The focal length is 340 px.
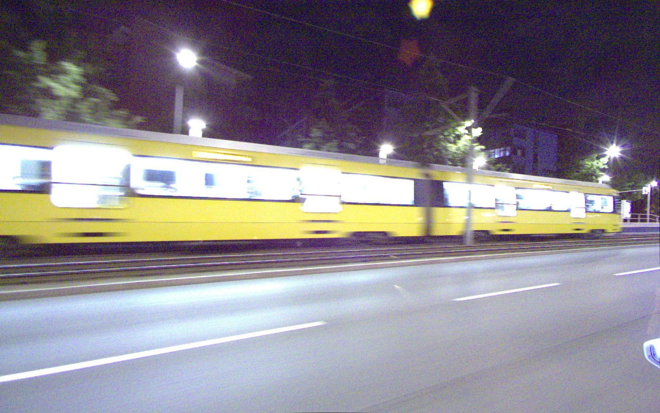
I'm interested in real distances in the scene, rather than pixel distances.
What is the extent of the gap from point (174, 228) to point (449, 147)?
28620mm

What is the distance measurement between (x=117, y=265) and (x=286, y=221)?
5455 millimetres

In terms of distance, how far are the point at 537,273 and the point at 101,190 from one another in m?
11.9

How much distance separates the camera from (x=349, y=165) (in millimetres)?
13737

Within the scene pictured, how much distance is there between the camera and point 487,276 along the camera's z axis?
7691 millimetres

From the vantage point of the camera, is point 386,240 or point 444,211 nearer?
point 386,240

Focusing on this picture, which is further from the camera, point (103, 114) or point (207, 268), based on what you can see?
point (103, 114)

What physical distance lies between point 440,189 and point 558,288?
32.5ft

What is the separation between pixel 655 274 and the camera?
331 inches

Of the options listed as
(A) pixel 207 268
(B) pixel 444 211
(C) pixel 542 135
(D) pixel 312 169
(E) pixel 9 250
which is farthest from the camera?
(C) pixel 542 135

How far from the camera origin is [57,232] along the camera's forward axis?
362 inches

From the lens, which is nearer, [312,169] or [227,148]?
[227,148]

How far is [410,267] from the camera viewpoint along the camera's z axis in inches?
334

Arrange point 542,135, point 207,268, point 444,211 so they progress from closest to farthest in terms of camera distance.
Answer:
1. point 207,268
2. point 444,211
3. point 542,135

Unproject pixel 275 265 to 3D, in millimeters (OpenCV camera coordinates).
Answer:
(-1487, 1403, 8783)

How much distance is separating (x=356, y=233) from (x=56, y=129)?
10.3 metres

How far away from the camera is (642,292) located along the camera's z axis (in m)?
6.57

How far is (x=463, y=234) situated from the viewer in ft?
53.4

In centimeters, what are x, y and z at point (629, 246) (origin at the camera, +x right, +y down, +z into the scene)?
(1333, 163, 1520)

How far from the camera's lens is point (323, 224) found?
517 inches

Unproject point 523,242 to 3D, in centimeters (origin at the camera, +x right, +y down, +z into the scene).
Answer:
(940, 160, 1668)

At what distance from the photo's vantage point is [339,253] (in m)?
11.5

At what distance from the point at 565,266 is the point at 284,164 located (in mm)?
9261
